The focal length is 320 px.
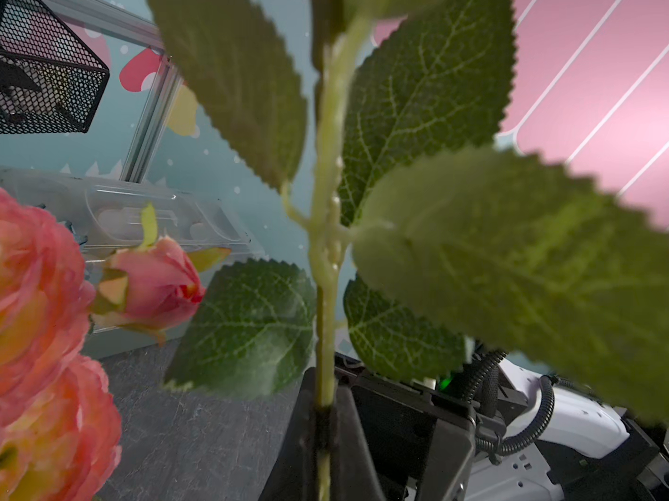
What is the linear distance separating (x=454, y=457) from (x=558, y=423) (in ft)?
0.857

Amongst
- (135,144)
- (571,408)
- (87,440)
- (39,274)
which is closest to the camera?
(39,274)

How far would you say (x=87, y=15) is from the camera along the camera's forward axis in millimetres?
436

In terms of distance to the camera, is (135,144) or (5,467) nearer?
(5,467)

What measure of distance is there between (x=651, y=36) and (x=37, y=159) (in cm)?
101.4

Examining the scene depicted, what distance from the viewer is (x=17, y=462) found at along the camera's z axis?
0.324 feet

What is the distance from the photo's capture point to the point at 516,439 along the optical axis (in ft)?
1.014

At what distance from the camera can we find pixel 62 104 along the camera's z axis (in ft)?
1.101

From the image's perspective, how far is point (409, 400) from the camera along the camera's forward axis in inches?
7.80

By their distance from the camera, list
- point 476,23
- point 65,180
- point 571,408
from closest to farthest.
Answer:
1. point 476,23
2. point 571,408
3. point 65,180

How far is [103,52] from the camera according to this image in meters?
0.505

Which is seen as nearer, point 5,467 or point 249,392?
point 249,392

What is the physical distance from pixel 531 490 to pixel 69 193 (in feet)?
2.386

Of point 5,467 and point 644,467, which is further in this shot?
point 644,467

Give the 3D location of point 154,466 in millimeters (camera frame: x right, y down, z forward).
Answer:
(-258, 289, 455)

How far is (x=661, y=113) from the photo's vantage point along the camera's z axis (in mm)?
526

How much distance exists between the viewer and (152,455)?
18.23 inches

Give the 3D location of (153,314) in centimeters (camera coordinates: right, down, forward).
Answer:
(-5.0, 1.6, 8.6)

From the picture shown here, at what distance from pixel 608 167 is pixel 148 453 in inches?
33.72

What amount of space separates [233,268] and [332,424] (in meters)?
0.044

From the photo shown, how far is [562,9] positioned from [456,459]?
64.9 cm

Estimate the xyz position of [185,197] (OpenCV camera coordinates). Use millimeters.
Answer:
(-298, -101, 612)

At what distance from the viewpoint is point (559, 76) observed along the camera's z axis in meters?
0.532
